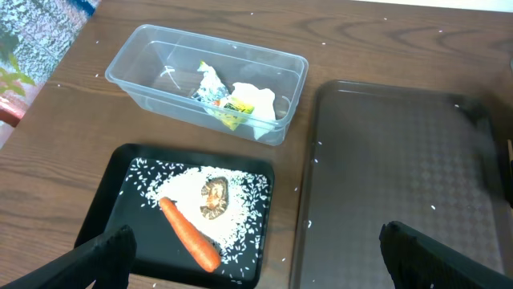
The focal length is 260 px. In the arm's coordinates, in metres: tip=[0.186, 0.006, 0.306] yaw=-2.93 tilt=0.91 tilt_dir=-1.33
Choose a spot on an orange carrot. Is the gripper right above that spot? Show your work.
Orange carrot: pixel (200, 248)
Going straight down, the gripper lands at: (265, 261)
Offset right in the picture: about -0.091 m
Offset up in the picture: about 0.015 m
Picture right, in the arm's axes = (cos(yaw), sin(yaw)) = (cos(-2.93), sin(-2.93)) = (-0.978, -0.210)
Picture up, in the arm's axes = (-sin(yaw), cos(yaw)) = (0.210, -0.978)
Move = offset right * picture right + offset up * picture up = -0.091 * (-0.978, -0.210) + 0.015 * (0.210, -0.978) = (0.092, 0.004) m
Target = tip + move = (0.186, 0.006) + (0.092, 0.004) = (0.278, 0.010) m
Distance to move = sqrt(0.092^2 + 0.004^2) = 0.092 m
Lined up (within 0.02 m)? 0.092 >= 0.02, so no
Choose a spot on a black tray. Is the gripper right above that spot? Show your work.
Black tray: pixel (164, 261)
Going straight down, the gripper lands at: (265, 261)
Offset right in the picture: about -0.148 m
Offset up in the picture: about -0.001 m
Picture right, in the arm's axes = (cos(yaw), sin(yaw)) = (cos(-2.93), sin(-2.93)) = (-0.978, -0.210)
Picture up, in the arm's axes = (-sin(yaw), cos(yaw)) = (0.210, -0.978)
Move = offset right * picture right + offset up * picture up = -0.148 * (-0.978, -0.210) + (-0.001) * (0.210, -0.978) = (0.145, 0.032) m
Target = tip + move = (0.186, 0.006) + (0.145, 0.032) = (0.331, 0.038) m
Distance to move = sqrt(0.145^2 + 0.032^2) = 0.148 m
Lined up (within 0.02 m)? 0.148 >= 0.02, so no
